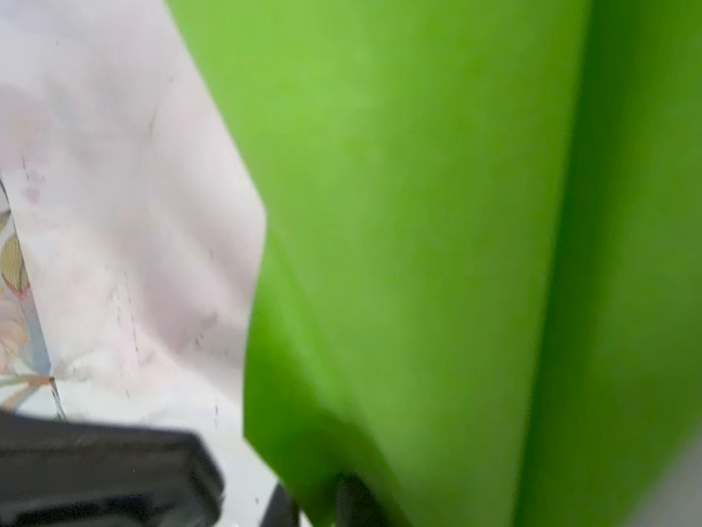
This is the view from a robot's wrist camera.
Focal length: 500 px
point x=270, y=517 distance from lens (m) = 0.083
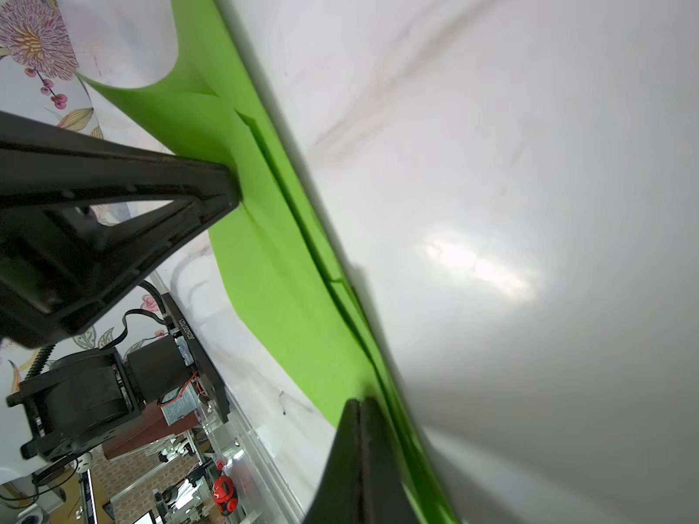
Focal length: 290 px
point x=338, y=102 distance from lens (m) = 0.062
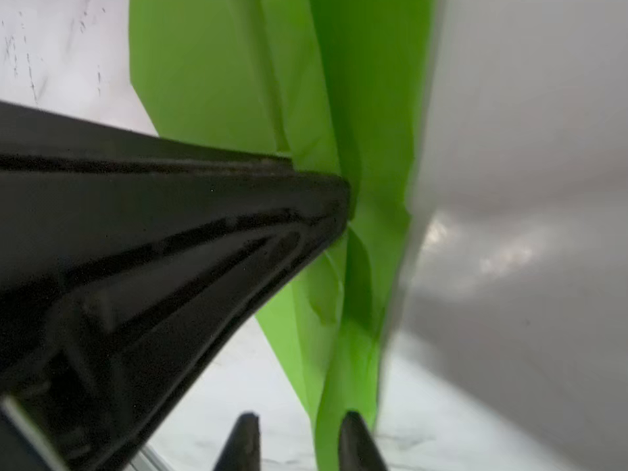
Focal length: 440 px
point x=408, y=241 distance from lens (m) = 0.100
